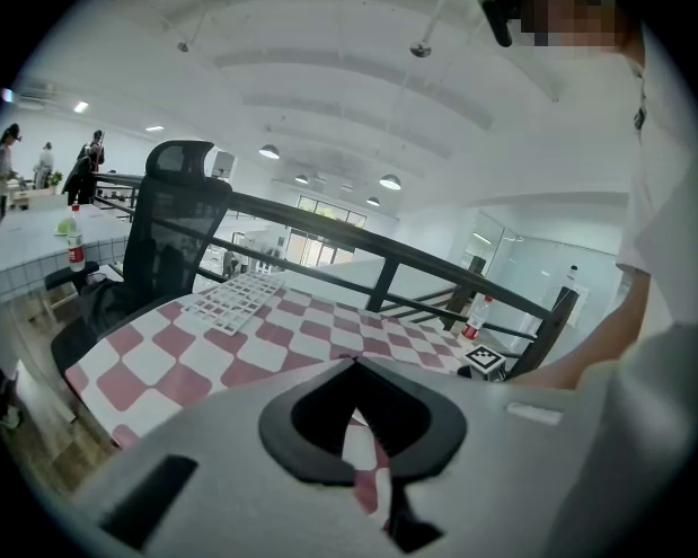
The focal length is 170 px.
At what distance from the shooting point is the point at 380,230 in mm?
5995

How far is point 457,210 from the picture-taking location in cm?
319.2

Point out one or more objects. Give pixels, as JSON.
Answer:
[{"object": "black office chair", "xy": [176, 217]}]

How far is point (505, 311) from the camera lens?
2912 mm

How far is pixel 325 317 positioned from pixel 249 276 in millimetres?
344

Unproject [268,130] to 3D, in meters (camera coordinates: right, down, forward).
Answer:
(-2.195, -4.083, 3.517)

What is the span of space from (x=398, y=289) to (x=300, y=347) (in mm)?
2080

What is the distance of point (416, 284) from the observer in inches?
92.57

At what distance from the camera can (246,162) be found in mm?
4489

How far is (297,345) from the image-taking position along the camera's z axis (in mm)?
385

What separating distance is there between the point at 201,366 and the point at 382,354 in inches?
16.98

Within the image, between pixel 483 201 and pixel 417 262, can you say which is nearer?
pixel 417 262

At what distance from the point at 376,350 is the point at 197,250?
27.26 inches

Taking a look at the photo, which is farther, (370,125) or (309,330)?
(370,125)

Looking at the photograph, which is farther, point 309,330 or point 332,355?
point 309,330

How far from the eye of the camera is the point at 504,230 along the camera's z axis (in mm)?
3232

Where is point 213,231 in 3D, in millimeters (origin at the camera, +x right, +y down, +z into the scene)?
(-484, -169, 504)

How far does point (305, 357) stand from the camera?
35.8 cm
